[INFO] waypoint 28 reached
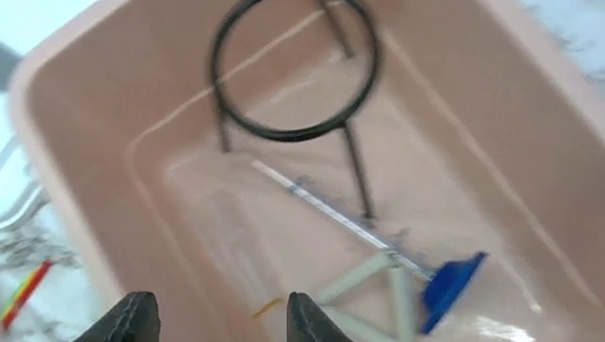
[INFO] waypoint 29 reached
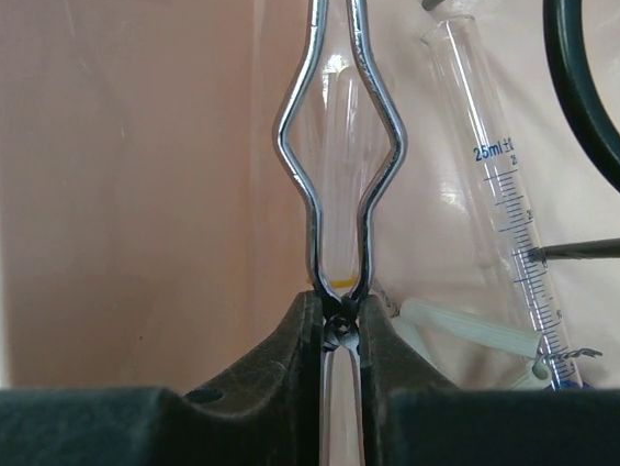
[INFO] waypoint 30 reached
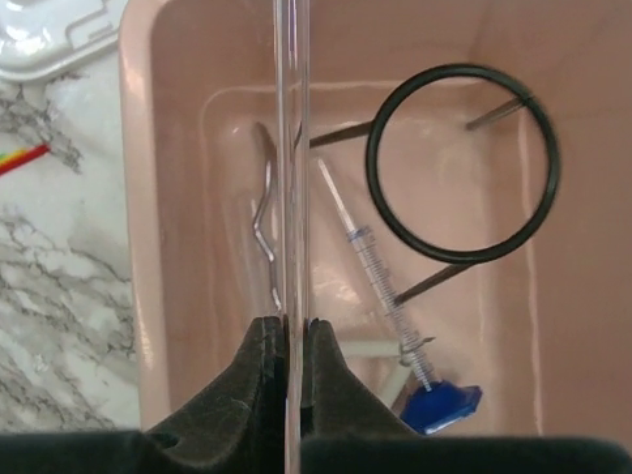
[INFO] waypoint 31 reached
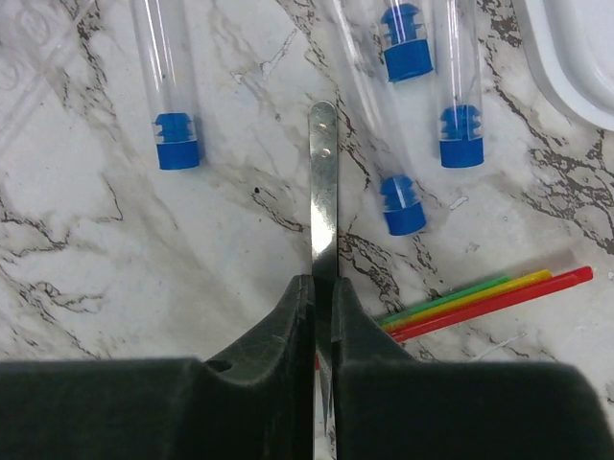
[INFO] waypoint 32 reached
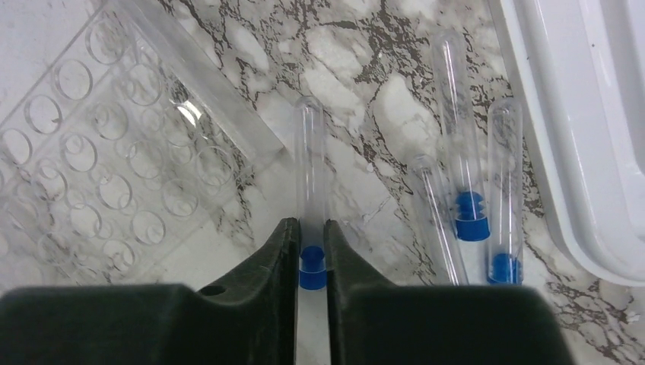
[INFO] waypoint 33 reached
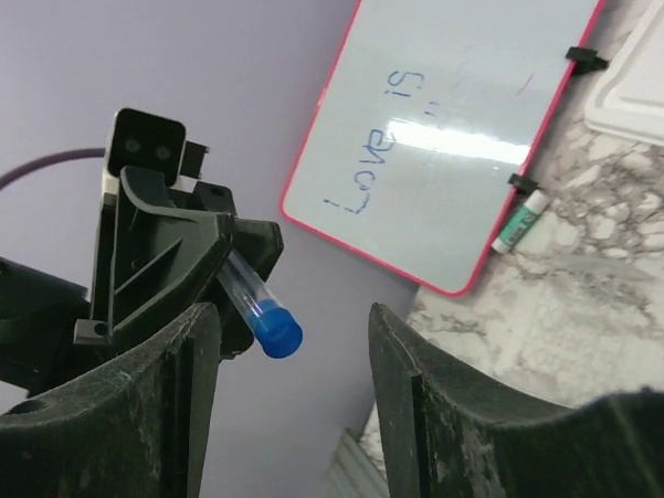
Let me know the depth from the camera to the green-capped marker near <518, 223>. Approx. 55.0 cm
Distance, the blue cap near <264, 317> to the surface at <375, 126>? Approx. 54.8 cm
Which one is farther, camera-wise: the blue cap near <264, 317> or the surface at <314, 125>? The surface at <314, 125>
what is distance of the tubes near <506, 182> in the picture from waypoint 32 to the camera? Approx. 14.0 cm
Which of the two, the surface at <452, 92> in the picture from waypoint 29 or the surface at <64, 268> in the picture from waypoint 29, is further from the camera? The surface at <452, 92> in the picture from waypoint 29
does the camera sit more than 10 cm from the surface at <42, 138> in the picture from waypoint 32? Yes
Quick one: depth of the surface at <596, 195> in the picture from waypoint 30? Approx. 26.2 cm
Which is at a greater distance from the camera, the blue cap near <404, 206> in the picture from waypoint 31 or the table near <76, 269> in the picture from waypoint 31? The table
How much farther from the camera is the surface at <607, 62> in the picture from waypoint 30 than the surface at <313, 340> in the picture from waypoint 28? 13.8 cm
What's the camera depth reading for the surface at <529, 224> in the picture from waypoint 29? Approx. 18.6 cm
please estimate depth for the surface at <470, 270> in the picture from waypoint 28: Approx. 32.5 cm
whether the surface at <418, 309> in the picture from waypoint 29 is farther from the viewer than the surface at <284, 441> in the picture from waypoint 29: Yes
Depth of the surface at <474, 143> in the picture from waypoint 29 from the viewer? Approx. 18.8 cm
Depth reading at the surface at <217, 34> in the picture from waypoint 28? Approx. 28.4 cm
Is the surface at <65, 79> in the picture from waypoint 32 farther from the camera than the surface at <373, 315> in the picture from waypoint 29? Yes
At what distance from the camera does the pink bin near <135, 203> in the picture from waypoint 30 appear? Approx. 20.1 cm
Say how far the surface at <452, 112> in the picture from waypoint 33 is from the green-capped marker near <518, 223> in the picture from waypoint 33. Approx. 16.4 cm
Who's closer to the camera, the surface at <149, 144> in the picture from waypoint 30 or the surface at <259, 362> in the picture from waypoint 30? The surface at <259, 362> in the picture from waypoint 30
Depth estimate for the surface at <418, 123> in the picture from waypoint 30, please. Approx. 35.5 cm
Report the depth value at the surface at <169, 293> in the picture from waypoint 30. Approx. 20.7 cm
